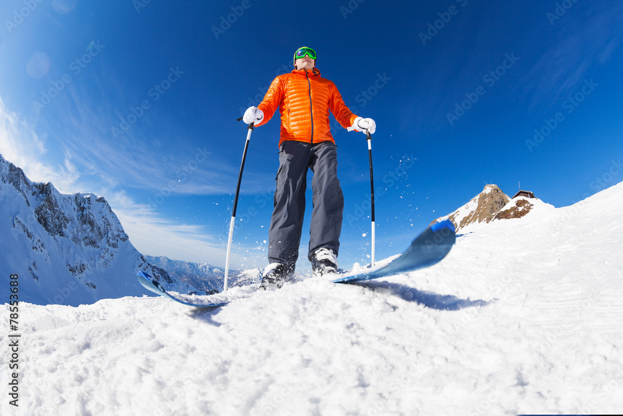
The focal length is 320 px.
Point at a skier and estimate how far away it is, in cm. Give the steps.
Position in the image: (293, 166)
Opposite edges: (280, 286), (308, 48)
Apparent size = sqrt((308 - 280)**2 + (286 - 48)**2) = 240 px
Real size ~ 163.7 cm
Distance = focal length * real size / apparent size = 320 * 163.7 / 240 = 218.3 cm
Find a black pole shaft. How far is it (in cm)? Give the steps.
Position in the image: (240, 171)
Opposite edges: (233, 215), (252, 123)
Apparent size = sqrt((252 - 233)**2 + (215 - 123)**2) = 94 px
Real size ~ 69.1 cm
Distance = focal length * real size / apparent size = 320 * 69.1 / 94 = 235.2 cm
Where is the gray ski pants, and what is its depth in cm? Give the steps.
Position in the image: (296, 201)
Opposite edges: (293, 269), (314, 144)
Apparent size = sqrt((314 - 293)**2 + (269 - 144)**2) = 127 px
Real size ~ 83.0 cm
Distance = focal length * real size / apparent size = 320 * 83.0 / 127 = 209.1 cm
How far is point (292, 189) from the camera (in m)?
2.16
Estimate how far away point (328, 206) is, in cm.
204.4
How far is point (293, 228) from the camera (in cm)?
208.7
